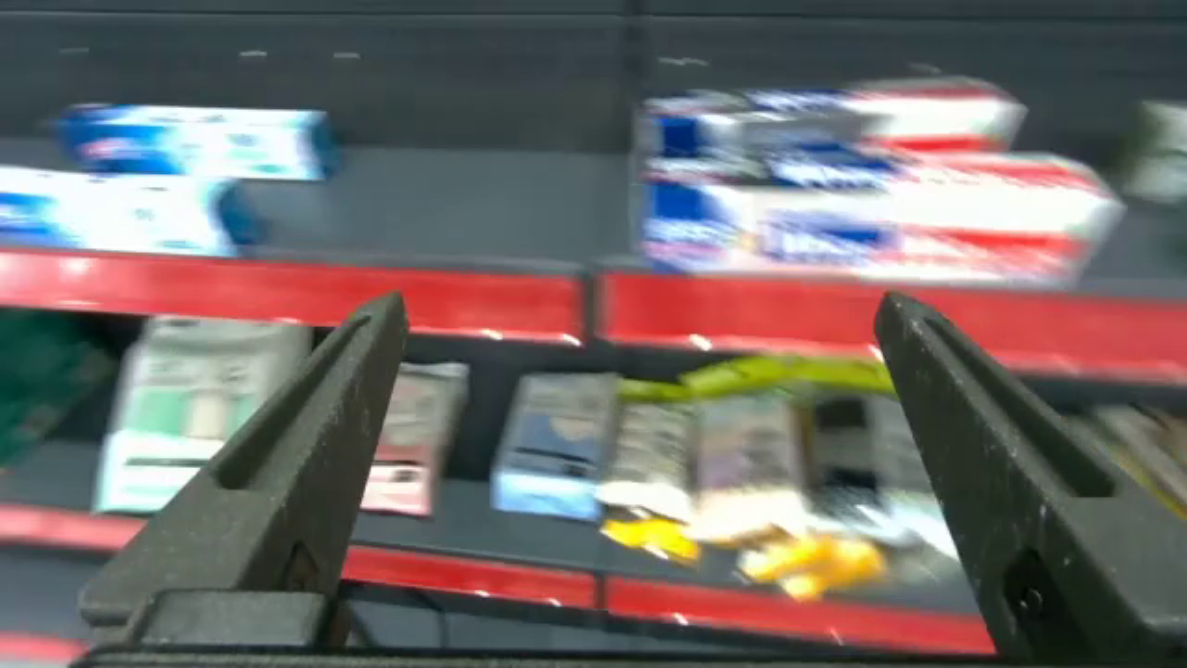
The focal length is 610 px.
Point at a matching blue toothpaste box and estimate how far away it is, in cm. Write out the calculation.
Location: (559, 436)
Opposite edges: (545, 515), (563, 375)
Size in pixels = sqrt((563 - 545)^2 + (515 - 375)^2) = 141 px
True size ≈ 17.4 cm
Depth = focal length * true size / size in pixels = 610 * 17.4 / 141 = 75.3 cm
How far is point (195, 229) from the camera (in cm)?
37.7
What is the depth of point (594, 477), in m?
0.674
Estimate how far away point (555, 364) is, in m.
0.807
